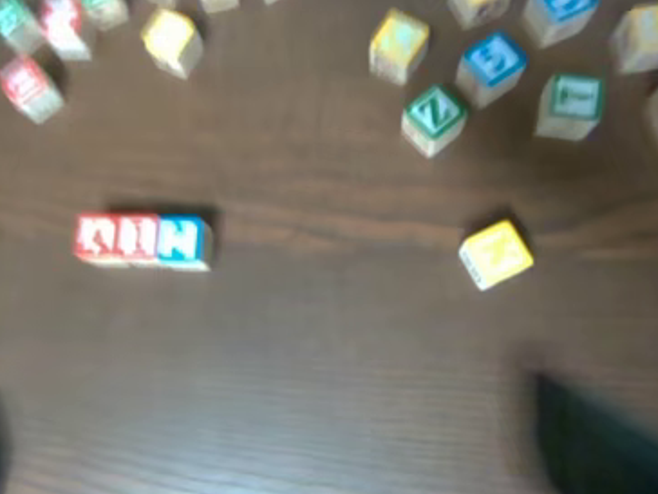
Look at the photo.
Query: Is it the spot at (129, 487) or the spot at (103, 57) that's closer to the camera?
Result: the spot at (129, 487)
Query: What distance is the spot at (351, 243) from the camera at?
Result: 408 millimetres
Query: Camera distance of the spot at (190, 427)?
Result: 392 millimetres
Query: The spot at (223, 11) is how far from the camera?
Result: 452 millimetres
